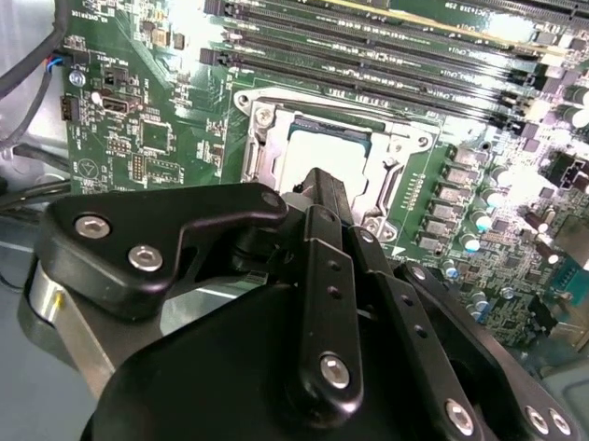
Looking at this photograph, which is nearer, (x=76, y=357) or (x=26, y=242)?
(x=76, y=357)

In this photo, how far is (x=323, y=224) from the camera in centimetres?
11.7

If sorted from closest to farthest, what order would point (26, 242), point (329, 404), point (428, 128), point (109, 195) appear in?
point (329, 404)
point (109, 195)
point (428, 128)
point (26, 242)

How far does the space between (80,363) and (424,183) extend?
178mm

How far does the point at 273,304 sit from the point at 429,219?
146mm

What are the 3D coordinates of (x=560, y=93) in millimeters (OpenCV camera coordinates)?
(128, -61, 175)

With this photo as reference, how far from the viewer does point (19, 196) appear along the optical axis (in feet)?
0.771

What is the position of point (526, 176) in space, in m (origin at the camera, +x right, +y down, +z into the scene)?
(0.124, -0.023, 0.195)

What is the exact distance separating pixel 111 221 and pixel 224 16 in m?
0.123

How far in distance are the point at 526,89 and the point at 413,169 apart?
6.2 centimetres

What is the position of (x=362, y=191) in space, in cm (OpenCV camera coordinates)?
(3.7, -1.6, 20.0)

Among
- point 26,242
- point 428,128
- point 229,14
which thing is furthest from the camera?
point 26,242

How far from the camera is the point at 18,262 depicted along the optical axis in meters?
0.226

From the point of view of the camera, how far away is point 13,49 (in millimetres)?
202

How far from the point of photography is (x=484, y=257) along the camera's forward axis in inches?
8.61

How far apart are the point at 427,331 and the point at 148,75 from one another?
179 mm

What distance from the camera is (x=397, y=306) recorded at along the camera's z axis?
0.091 metres

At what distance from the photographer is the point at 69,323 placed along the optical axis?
7.2 centimetres

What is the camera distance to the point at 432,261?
0.731ft

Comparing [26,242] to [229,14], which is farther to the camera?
[26,242]

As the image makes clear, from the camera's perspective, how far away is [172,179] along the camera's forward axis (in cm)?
21.4

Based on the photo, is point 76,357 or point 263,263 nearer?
point 76,357

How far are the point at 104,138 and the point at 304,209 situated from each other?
0.464ft
